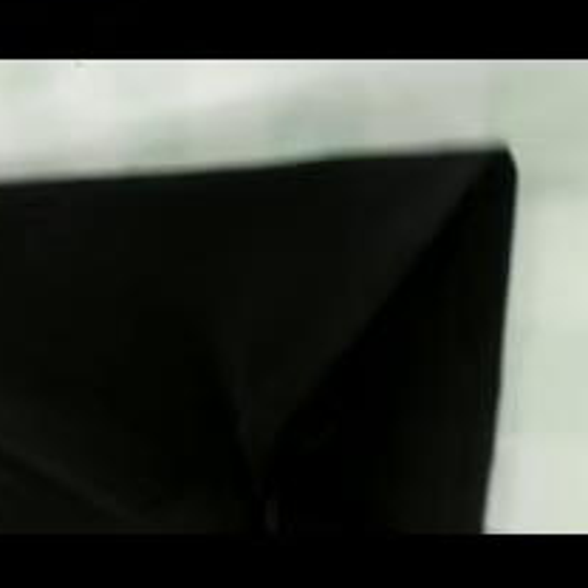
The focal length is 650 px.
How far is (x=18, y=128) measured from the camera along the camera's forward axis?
32.5cm

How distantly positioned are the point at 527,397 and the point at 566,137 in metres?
0.08

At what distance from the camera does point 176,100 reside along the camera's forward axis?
10.57 inches

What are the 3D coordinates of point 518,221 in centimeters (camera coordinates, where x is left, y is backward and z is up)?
(-7.0, -21.0, 2.2)

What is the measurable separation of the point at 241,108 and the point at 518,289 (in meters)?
0.12

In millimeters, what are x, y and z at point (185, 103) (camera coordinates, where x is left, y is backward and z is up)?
(44, -267, 78)

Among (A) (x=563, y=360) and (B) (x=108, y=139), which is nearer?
(A) (x=563, y=360)

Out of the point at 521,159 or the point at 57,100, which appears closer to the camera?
the point at 521,159

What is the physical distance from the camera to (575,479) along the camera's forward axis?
220 mm

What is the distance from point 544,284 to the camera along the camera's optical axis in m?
0.21

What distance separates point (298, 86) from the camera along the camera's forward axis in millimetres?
238

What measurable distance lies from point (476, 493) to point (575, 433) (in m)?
0.04

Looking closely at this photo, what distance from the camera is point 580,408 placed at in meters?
0.21

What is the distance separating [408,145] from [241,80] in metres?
0.07

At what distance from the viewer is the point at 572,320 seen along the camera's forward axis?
20.9 cm

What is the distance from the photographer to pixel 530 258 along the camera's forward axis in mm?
211

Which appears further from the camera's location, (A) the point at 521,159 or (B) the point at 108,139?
(B) the point at 108,139

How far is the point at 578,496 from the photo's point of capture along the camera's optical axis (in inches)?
8.67

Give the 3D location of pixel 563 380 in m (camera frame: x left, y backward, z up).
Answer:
(-0.087, -0.215, -0.028)

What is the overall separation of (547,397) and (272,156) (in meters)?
0.13

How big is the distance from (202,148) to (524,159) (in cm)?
12.6
